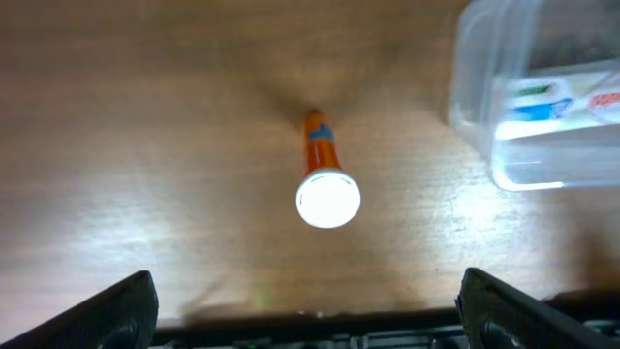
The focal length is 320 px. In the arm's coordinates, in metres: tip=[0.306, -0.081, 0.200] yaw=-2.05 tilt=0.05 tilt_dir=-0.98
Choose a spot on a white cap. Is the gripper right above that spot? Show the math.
White cap: at (327, 192)
Going straight down, the gripper lands at: (306, 178)
Gap right in the image ≈ 0.012 m
Gap up in the image ≈ -0.008 m
Image right, in the arm's axes = (cos(yaw), sin(yaw)) = (cos(-2.05), sin(-2.05)) = (-0.461, -0.887)
Image up, in the arm's axes = (-sin(yaw), cos(yaw)) = (0.887, -0.461)
Move = gap right × image right + gap up × image up = 0.012 × (-0.461, -0.887) + (-0.008) × (0.887, -0.461) = (-0.013, -0.007) m
New position = tip + move = (0.306, -0.081) + (-0.013, -0.007) = (0.293, -0.088) m
Distance to move = √((-0.013)² + (-0.007)²) = 0.015 m
Lined up (within 0.02 m)? 0.015 < 0.02, so yes
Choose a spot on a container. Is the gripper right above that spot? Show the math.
Container: at (535, 98)
Going straight down, the gripper lands at: (306, 178)
Gap right in the image ≈ 0.187 m
Gap up in the image ≈ 0.025 m
Image right, in the arm's axes = (cos(yaw), sin(yaw)) = (cos(-2.05), sin(-2.05)) = (-0.461, -0.887)
Image up, in the arm's axes = (-sin(yaw), cos(yaw)) = (0.887, -0.461)
Move = gap right × image right + gap up × image up = 0.187 × (-0.461, -0.887) + 0.025 × (0.887, -0.461) = (-0.064, -0.177) m
New position = tip + move = (0.306, -0.081) + (-0.064, -0.177) = (0.242, -0.258) m
Distance to move = √((-0.064)² + (-0.177)²) = 0.188 m
Lined up (within 0.02 m)? 0.188 ≥ 0.02, so no
